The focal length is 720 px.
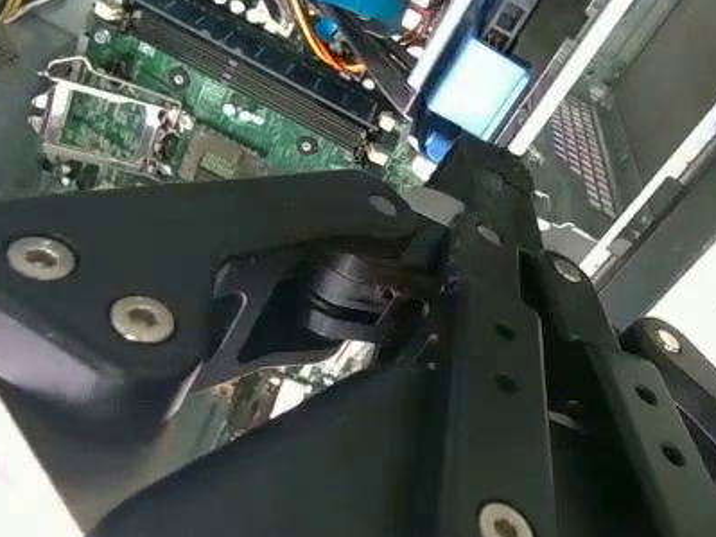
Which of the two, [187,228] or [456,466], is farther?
[187,228]

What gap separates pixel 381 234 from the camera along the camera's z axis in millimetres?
107

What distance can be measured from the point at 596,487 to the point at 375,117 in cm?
29.2

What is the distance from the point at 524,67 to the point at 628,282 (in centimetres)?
7.7

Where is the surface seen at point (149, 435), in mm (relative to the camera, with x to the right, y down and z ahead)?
(-21, 17, 75)

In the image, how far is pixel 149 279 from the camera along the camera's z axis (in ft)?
0.258

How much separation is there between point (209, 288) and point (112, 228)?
13mm

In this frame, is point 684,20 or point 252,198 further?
point 684,20

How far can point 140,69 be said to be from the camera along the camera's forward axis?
386 mm

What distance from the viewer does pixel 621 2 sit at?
0.192 meters

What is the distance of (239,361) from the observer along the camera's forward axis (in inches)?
4.15

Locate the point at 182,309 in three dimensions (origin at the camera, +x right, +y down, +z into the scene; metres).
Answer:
(-0.018, 0.004, 0.077)

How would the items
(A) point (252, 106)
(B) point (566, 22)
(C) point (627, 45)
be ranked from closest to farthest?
1. (B) point (566, 22)
2. (C) point (627, 45)
3. (A) point (252, 106)

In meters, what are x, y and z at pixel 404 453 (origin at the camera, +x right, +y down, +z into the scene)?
(0.005, 0.019, 0.076)

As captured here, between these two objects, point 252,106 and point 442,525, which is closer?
point 442,525

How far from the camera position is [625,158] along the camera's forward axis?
292 millimetres

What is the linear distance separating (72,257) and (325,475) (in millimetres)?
34

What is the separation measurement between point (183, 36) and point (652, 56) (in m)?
0.226

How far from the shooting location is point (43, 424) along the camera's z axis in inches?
2.80

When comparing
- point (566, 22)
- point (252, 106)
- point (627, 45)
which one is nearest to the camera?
point (566, 22)

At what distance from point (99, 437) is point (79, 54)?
37.2cm

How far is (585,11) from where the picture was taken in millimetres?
198

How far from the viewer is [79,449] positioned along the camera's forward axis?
72mm
